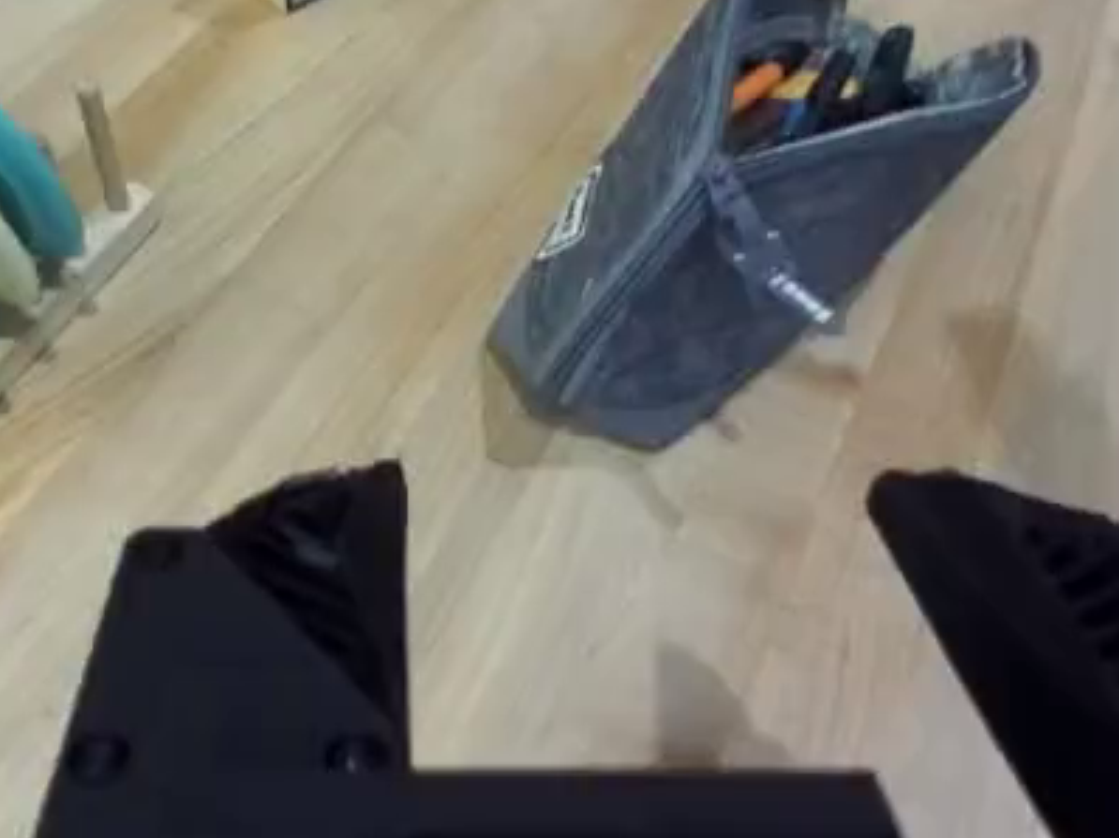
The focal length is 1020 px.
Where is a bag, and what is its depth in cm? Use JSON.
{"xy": [709, 251], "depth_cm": 31.8}
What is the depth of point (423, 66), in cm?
46.0
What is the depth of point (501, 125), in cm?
44.5
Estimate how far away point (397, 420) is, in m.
0.36
